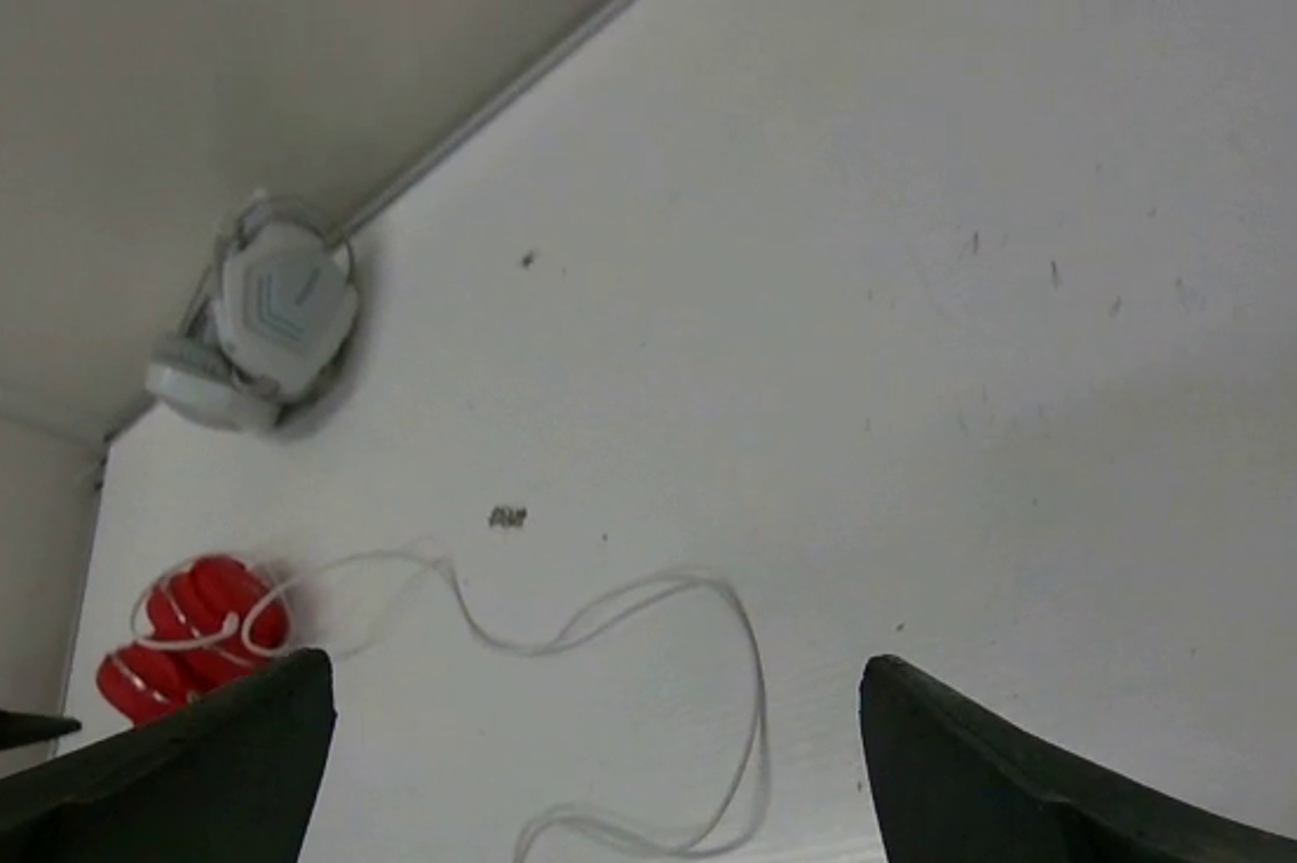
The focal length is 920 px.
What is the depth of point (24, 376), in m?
0.901
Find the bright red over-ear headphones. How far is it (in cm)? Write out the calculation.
Pixel: (219, 615)
Edges: (98, 677), (278, 587)
Apparent size = √((278 - 98)² + (677 - 587)²) = 201 px
Actual size ≈ 12.1 cm
Depth = focal length × actual size / apparent size = 920 × 12.1 / 201 = 55.4 cm
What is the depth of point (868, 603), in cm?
34.6
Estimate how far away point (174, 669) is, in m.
0.557
